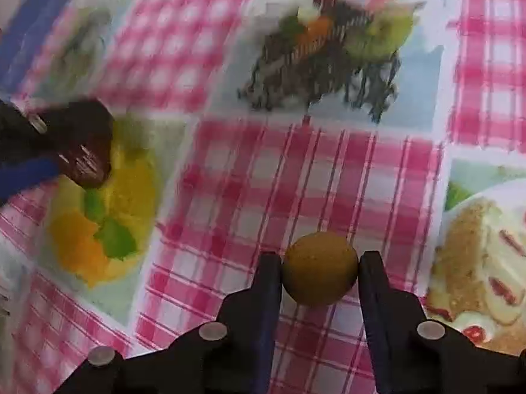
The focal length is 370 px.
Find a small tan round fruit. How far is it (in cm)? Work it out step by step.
Location: (318, 260)
Opposite edges: (320, 231), (320, 306)
Size in the image = 306 - 231 = 75 px
Actual size ≈ 2.5 cm
Depth = focal length * actual size / size in the image = 370 * 2.5 / 75 = 12.3 cm
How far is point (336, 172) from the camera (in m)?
0.152
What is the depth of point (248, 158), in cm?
16.8
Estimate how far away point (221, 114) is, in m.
0.183
